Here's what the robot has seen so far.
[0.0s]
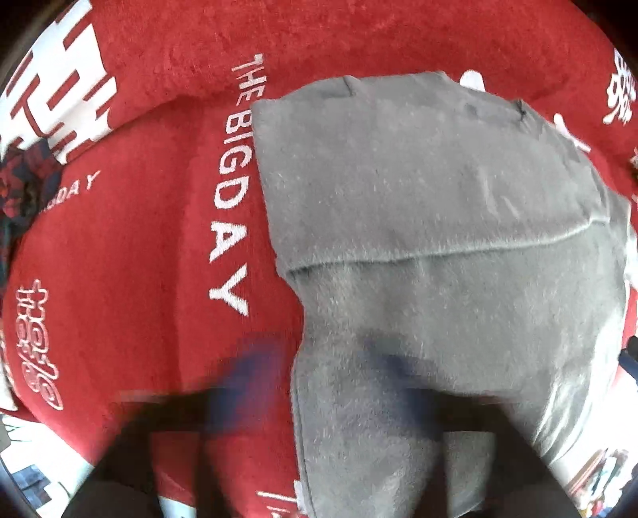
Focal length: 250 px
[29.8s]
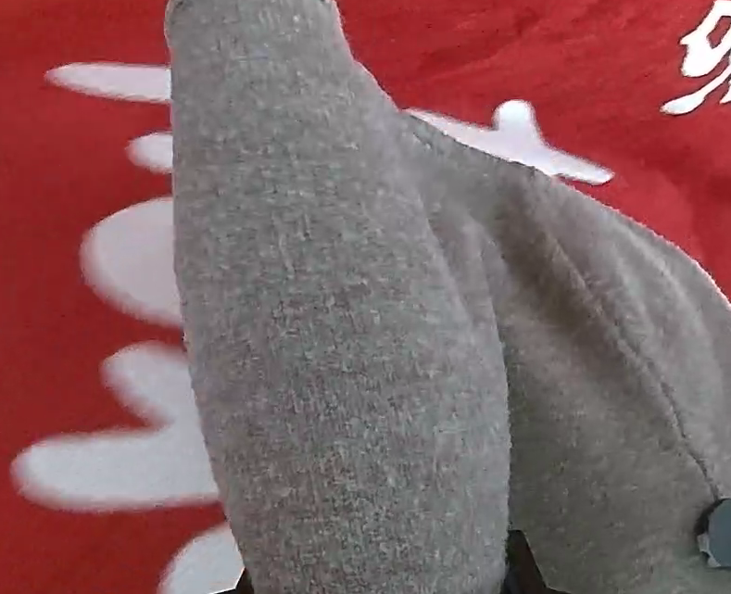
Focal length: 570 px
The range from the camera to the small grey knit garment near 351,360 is 9.0 centimetres.
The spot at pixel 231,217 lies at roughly 9.6 centimetres from the camera.
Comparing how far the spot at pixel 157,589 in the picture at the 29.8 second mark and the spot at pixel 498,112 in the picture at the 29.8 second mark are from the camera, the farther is the spot at pixel 498,112 in the picture at the 29.8 second mark.
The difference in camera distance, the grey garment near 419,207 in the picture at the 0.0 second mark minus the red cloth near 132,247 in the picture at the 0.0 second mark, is -3.4 centimetres.
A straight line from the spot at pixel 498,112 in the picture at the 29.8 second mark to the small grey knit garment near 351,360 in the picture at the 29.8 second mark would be 32.6 centimetres long.
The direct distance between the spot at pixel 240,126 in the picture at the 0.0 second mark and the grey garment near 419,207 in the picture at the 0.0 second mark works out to 17.5 centimetres.
